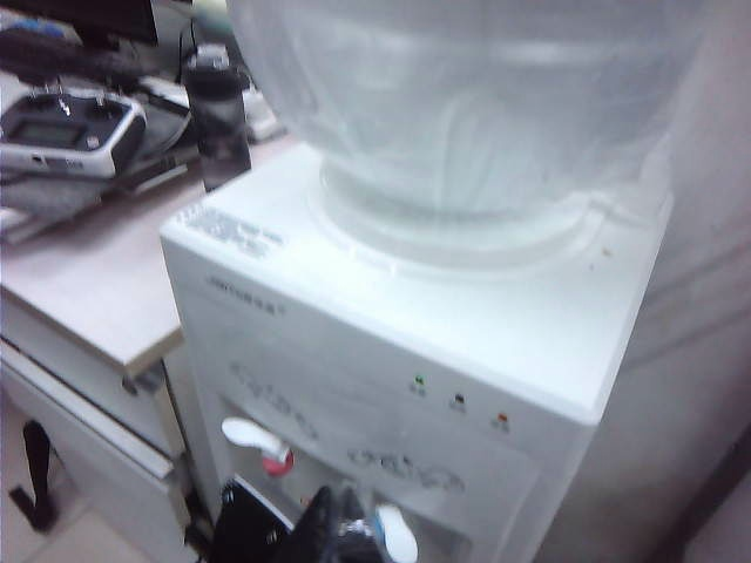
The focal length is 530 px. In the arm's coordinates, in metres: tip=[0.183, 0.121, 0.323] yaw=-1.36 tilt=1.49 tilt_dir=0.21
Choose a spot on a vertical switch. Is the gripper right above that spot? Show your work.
Vertical switch: pixel (397, 537)
Spot straight below the gripper: below the image
Offset right in the image ≈ 0.018 m
Offset up in the image ≈ 0.133 m
Image right, in the arm's axes = (cos(yaw), sin(yaw)) = (cos(-1.36), sin(-1.36)) = (0.209, -0.978)
Image up, in the arm's axes = (-sin(yaw), cos(yaw)) = (0.978, 0.209)
Move = offset right × image right + offset up × image up = 0.018 × (0.209, -0.978) + 0.133 × (0.978, 0.209) = (0.134, 0.010) m
New position = tip + move = (0.183, 0.121) + (0.134, 0.010) = (0.317, 0.131) m
Distance to move = √(0.134² + 0.010²) = 0.134 m
Lined up (within 0.02 m)? 0.134 ≥ 0.02, so no
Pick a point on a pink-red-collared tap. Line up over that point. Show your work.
Pink-red-collared tap: pixel (263, 447)
Spot straight below the gripper: below the image
Offset right in the image ≈ -0.086 m
Offset up in the image ≈ 0.204 m
Image right, in the arm's axes = (cos(yaw), sin(yaw)) = (cos(-1.36), sin(-1.36)) = (0.209, -0.978)
Image up, in the arm's axes = (-sin(yaw), cos(yaw)) = (0.978, 0.209)
Move = offset right × image right + offset up × image up = -0.086 × (0.209, -0.978) + 0.204 × (0.978, 0.209) = (0.182, 0.127) m
New position = tip + move = (0.183, 0.121) + (0.182, 0.127) = (0.365, 0.248) m
Distance to move = √(0.182² + 0.127²) = 0.222 m
Lined up already (within 0.02 m)? 0.222 ≥ 0.02, so no
